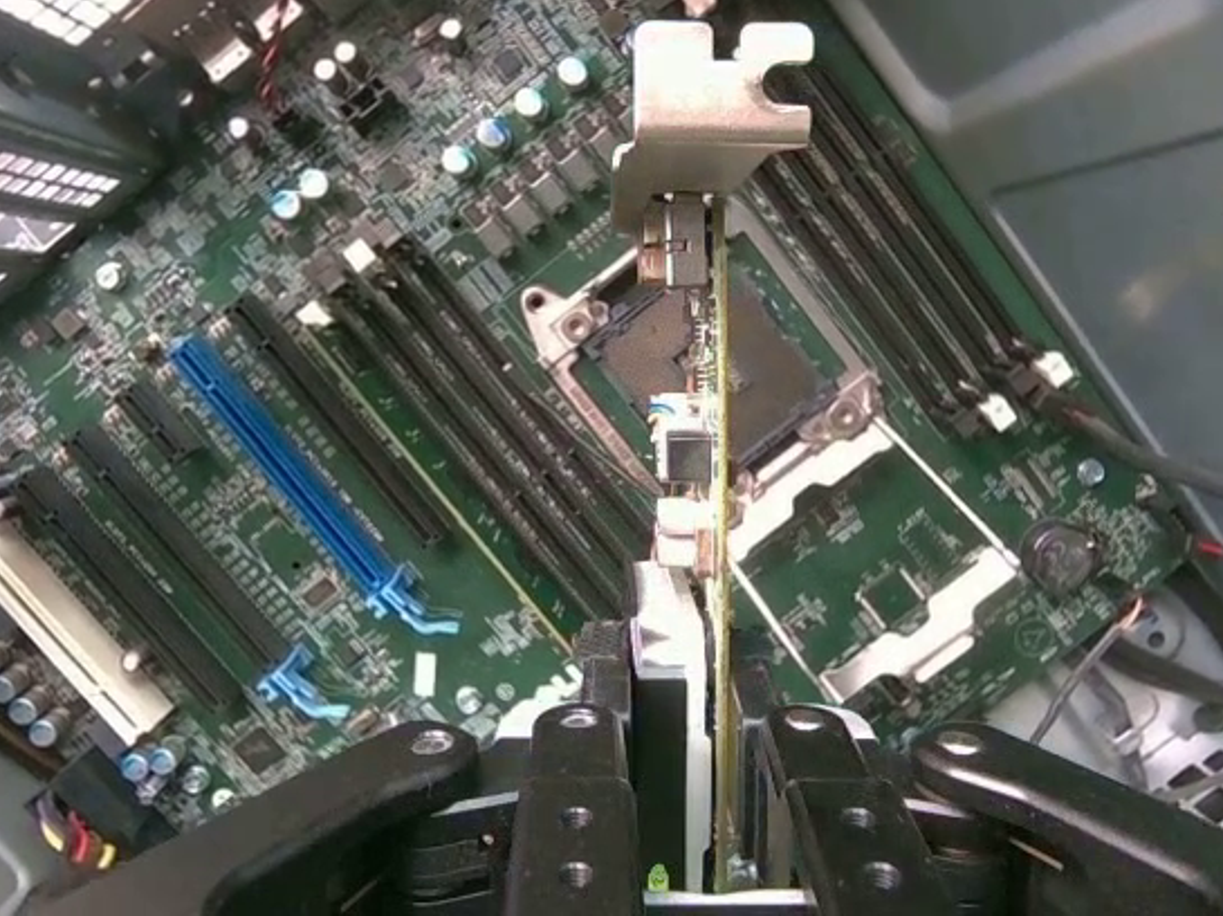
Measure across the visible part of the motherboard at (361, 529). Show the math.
Real size ≈ 32.1 cm
Endpoints: (45, 746), (923, 145)
Size in the image = sqrt((923 - 45)^2 + (746 - 145)^2) = 1064 px
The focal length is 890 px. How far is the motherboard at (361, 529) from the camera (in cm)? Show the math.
Depth = focal length * real size / size in the image = 890 * 32.1 / 1064 = 26.9 cm
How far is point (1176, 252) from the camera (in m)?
0.195
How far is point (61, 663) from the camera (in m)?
0.252
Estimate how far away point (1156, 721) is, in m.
0.303
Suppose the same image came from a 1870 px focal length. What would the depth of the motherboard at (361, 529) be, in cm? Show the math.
Depth = focal length * real size / size in the image = 1870 * 32.1 / 1064 = 56.4 cm
